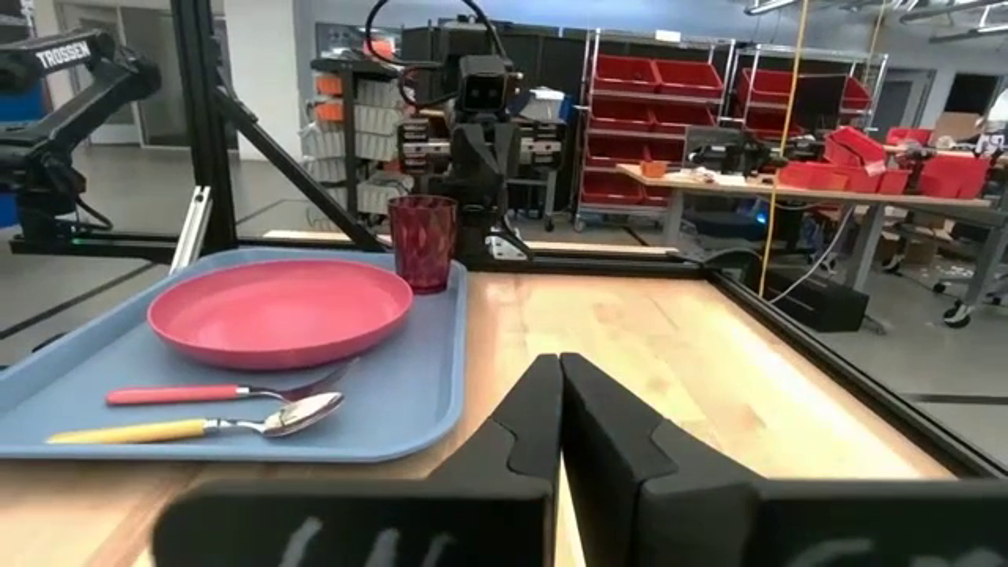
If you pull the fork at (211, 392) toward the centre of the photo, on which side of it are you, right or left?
Right.
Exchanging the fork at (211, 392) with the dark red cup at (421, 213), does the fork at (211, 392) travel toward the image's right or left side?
Right.
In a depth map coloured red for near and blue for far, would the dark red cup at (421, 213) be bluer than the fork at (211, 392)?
Yes.
